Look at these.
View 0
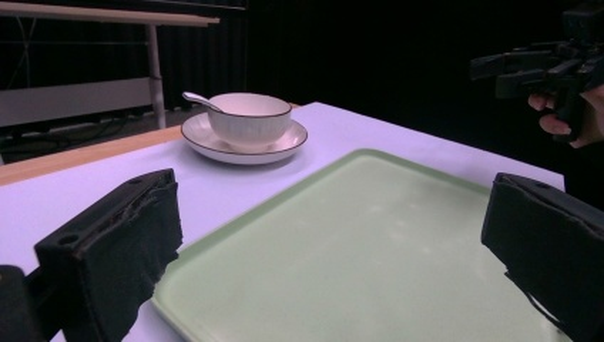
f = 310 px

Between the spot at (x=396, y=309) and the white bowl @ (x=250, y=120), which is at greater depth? The white bowl @ (x=250, y=120).
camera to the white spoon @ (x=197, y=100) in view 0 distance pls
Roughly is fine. Approximately 394 millimetres.
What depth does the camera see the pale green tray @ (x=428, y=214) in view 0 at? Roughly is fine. Approximately 355 millimetres.
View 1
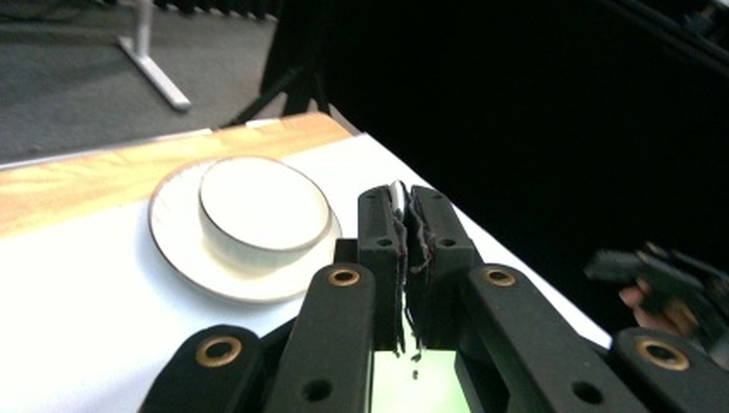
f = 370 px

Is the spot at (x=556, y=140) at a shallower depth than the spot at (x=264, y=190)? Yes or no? No.
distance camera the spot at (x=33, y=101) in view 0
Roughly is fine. Approximately 1452 millimetres.
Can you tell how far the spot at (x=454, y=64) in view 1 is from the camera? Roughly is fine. Approximately 1218 millimetres.
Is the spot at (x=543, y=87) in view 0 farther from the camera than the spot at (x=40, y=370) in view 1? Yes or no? Yes.
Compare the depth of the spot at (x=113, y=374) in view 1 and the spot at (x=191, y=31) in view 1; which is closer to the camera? The spot at (x=113, y=374) in view 1.
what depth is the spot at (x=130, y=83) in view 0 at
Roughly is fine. Approximately 1697 millimetres.
